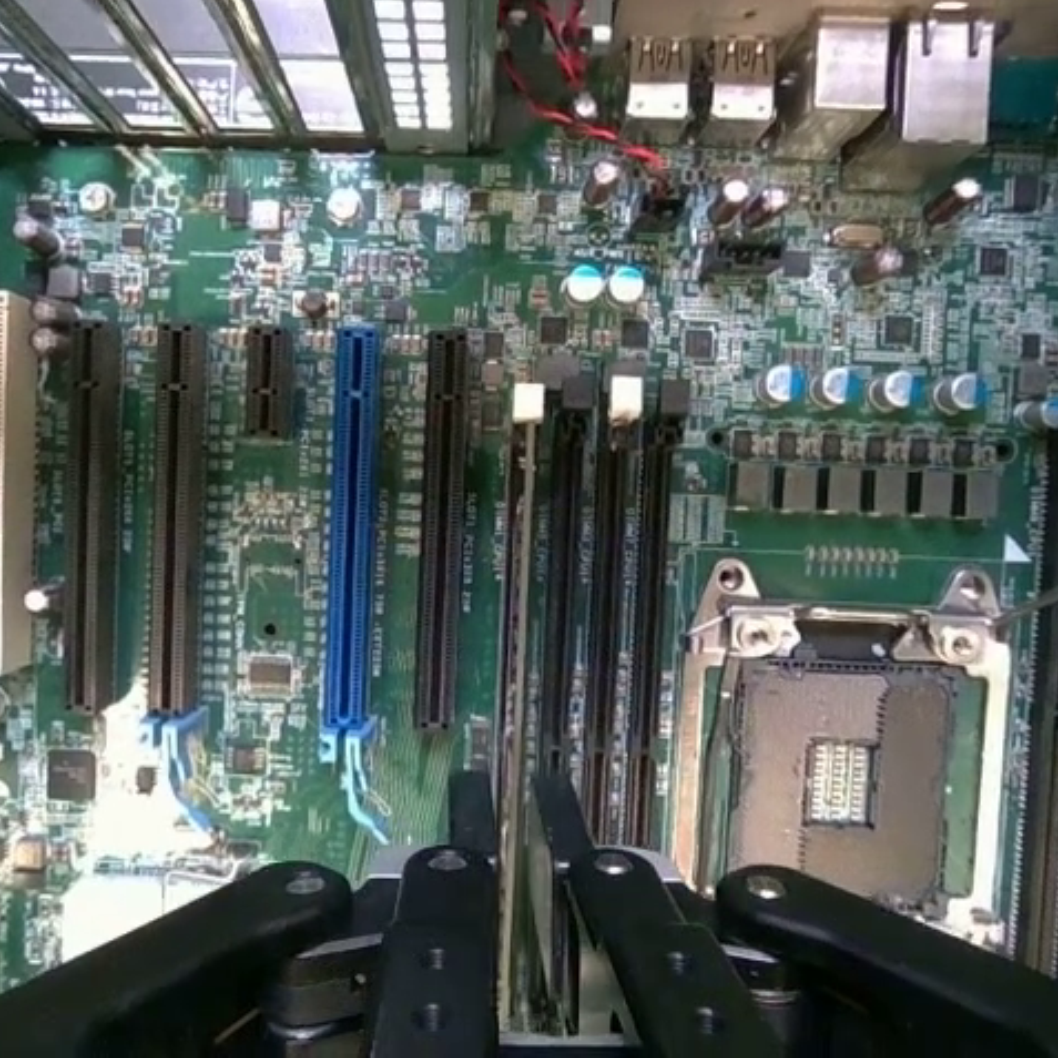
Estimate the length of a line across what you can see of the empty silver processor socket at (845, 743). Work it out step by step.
Actual span: about 7.6 cm
Opposite edges: (679, 736), (1003, 751)
Span in the image = sqrt((1003 - 679)^2 + (751 - 736)^2) = 324 px
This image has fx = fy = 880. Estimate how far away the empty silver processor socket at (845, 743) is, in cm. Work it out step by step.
Depth = focal length * actual span / span in the image = 880 * 7.6 / 324 = 20.6 cm
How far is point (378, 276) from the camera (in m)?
0.20
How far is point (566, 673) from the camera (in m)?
0.20
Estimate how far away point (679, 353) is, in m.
0.20
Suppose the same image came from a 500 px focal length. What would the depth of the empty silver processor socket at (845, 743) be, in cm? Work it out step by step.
Depth = focal length * actual span / span in the image = 500 * 7.6 / 324 = 11.7 cm
